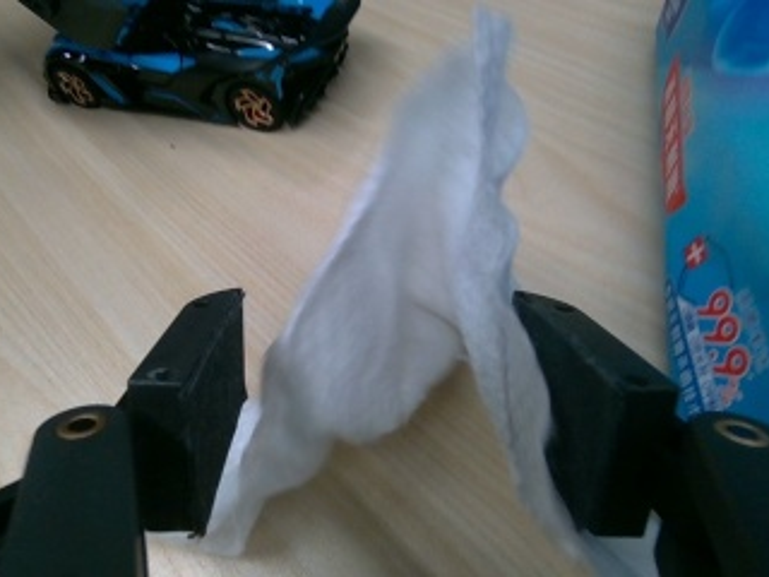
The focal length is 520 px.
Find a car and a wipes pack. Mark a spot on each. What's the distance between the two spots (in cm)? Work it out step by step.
Car: pixel (219, 61), depth ≈ 19.8 cm
Wipes pack: pixel (743, 49), depth ≈ 12.1 cm
Gap across the image ≈ 14.1 cm
Depth gap = 19.8 − 12.1 = 7.7 cm
Distance = √(gap across the image² + depth gap²) = √(14.1² + 7.7²) = 16.1 cm
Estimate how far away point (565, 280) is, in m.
0.154
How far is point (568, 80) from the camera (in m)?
0.203
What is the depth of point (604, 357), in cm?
7.4
